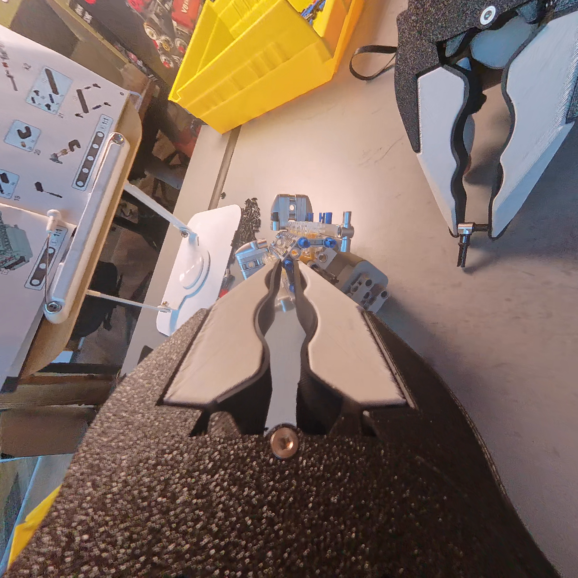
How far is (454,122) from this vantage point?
14.2 centimetres

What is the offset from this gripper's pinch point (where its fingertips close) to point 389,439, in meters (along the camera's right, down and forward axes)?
(0.023, 0.049, -0.096)

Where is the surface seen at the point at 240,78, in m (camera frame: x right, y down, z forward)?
(-0.069, -0.302, 0.348)

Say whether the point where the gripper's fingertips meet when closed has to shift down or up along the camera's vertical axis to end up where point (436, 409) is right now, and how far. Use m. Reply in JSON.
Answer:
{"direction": "down", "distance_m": 0.046}

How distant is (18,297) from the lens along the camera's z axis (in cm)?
21.3

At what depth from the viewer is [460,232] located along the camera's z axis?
0.167 m

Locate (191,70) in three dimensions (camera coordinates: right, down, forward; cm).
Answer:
(-17.7, -39.8, 44.2)

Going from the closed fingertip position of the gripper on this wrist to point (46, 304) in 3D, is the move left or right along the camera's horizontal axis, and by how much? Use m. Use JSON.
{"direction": "left", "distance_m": 0.224}

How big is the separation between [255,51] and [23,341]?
406mm

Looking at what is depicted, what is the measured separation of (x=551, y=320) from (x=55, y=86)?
47.8cm

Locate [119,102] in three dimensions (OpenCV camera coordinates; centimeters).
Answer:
(-20.0, -21.9, 28.5)

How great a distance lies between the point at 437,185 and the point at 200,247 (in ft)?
1.143

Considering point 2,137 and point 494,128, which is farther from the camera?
point 2,137

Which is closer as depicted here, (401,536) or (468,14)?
(401,536)

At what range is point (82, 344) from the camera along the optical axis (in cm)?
301.3

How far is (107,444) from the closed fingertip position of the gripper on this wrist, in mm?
117

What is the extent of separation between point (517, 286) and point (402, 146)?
0.162 m

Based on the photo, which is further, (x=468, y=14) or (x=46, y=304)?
(x=46, y=304)

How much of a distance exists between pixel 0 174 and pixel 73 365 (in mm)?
1885

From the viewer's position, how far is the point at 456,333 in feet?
0.555

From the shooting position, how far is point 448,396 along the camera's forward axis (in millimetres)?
66

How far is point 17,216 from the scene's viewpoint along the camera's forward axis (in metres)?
0.224

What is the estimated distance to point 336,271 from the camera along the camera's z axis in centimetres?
16.9

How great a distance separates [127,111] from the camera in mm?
293

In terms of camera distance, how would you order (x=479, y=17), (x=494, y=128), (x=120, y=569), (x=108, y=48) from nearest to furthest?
1. (x=120, y=569)
2. (x=479, y=17)
3. (x=494, y=128)
4. (x=108, y=48)

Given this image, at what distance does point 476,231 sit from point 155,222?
6.708 ft

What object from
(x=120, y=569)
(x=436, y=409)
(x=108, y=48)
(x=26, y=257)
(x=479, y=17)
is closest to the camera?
(x=120, y=569)
